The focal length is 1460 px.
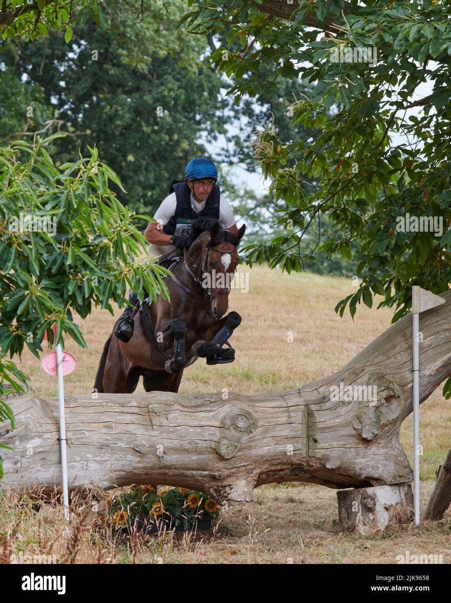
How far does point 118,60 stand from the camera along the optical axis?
57.3 meters

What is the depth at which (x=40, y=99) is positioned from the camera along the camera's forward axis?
52.2m

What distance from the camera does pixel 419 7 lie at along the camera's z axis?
1159cm

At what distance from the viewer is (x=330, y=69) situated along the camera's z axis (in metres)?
11.1

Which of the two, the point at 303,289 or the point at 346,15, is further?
the point at 303,289

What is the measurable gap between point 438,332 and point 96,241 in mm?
5727

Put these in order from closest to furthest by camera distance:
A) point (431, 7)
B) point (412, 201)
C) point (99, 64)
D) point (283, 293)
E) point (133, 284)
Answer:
point (133, 284), point (431, 7), point (412, 201), point (283, 293), point (99, 64)

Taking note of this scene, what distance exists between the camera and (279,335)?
3569 centimetres

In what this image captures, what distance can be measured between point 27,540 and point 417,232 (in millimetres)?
5981

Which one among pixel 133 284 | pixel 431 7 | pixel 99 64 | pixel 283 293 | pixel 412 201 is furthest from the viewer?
pixel 99 64

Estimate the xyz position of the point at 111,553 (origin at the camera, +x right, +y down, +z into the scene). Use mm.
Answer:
(-754, 1668, 9656)

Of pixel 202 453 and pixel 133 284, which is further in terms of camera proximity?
pixel 202 453

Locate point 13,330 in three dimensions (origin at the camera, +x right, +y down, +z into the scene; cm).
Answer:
(-129, 18, 882)

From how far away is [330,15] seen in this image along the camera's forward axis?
44.5ft

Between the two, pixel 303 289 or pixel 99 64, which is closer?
pixel 303 289

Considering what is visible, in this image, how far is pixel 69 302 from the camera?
9062 millimetres

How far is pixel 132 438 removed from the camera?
1230 cm

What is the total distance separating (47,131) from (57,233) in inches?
1843

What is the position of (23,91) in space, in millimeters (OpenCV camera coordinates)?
(-6685, -6944, 48250)

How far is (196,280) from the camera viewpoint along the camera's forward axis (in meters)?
13.5

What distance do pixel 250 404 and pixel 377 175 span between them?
11.3ft

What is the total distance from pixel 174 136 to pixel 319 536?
1762 inches
